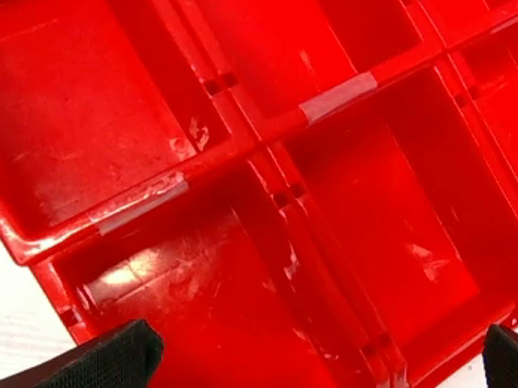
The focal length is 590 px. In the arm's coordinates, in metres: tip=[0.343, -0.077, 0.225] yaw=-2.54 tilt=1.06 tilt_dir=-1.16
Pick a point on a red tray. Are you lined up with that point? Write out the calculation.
Red tray: pixel (329, 185)
Where the gripper would land if lowered vertically: (217, 340)
Error right in the image ≈ 0.066 m
Error up in the image ≈ 0.100 m
Image right, in the arm's axes = (cos(yaw), sin(yaw)) = (cos(-2.54), sin(-2.54)) = (-0.824, -0.566)
Image up, in the arm's axes = (-sin(yaw), cos(yaw)) = (0.566, -0.824)
Move = error right × image right + error up × image up = 0.066 × (-0.824, -0.566) + 0.100 × (0.566, -0.824) = (0.002, -0.120) m
Target = tip + move = (0.343, -0.077) + (0.002, -0.120) = (0.345, -0.197) m
Length of the move = √(0.002² + (-0.120)²) = 0.120 m
Lined up (within 0.02 m)? 0.120 ≥ 0.02, so no
